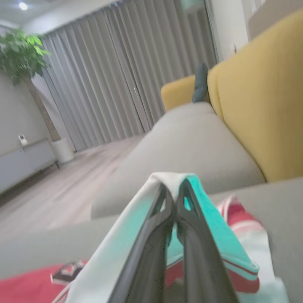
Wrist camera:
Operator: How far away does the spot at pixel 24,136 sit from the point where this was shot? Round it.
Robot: 324 cm
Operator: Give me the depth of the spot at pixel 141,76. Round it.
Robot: 367 cm
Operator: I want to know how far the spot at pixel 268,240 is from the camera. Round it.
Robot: 23 cm
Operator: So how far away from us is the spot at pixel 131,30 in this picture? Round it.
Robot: 349 cm
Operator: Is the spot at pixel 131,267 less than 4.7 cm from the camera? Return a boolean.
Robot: false
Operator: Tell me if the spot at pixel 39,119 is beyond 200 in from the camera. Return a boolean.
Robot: false
